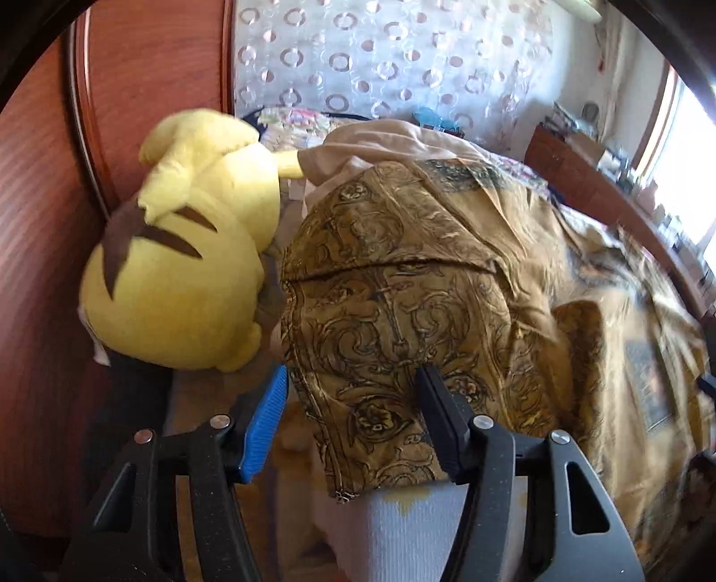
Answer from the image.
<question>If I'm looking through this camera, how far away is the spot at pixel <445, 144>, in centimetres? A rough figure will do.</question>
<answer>23 centimetres</answer>
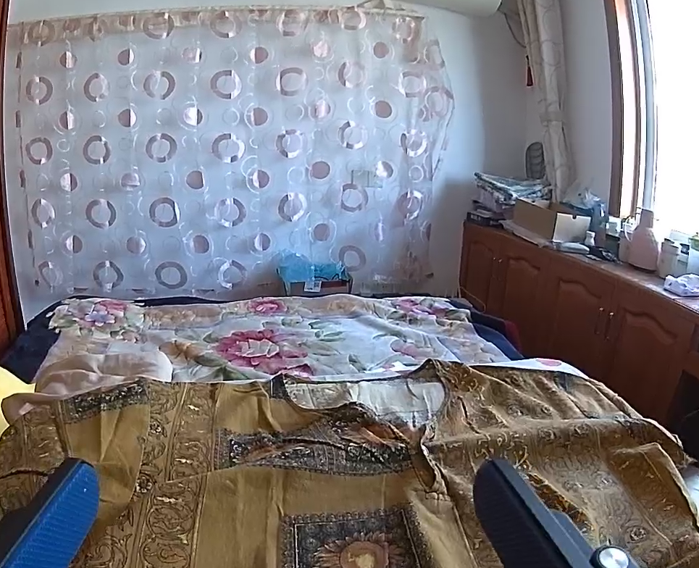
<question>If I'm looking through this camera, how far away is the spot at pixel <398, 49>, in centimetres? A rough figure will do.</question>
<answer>199 centimetres</answer>
